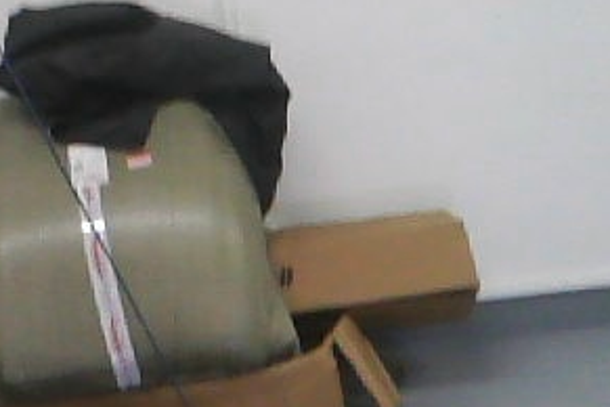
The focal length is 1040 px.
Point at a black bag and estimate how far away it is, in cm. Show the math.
Position in the image: (147, 76)
Edge pixels: (127, 150), (172, 17)
Size in the image = √((172 − 127)² + (150 − 17)²) = 140 px
Actual size ≈ 29.2 cm
Distance = focal length × actual size / size in the image = 1040 × 29.2 / 140 = 216.9 cm
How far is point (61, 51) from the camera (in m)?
2.10
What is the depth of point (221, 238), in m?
1.96
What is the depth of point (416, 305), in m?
2.23
